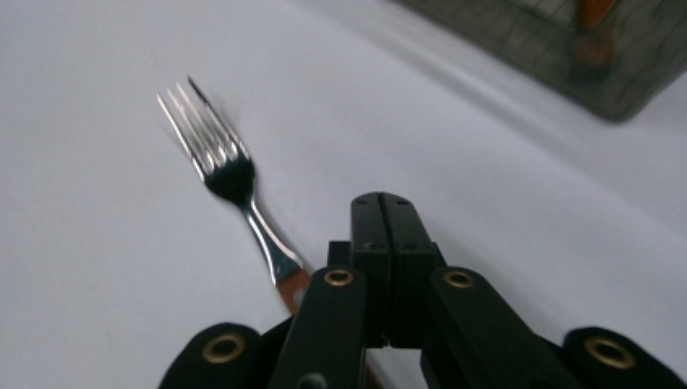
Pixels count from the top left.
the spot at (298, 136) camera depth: 0.17 m
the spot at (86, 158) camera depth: 0.17 m
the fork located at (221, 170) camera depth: 0.16 m
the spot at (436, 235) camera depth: 0.14 m
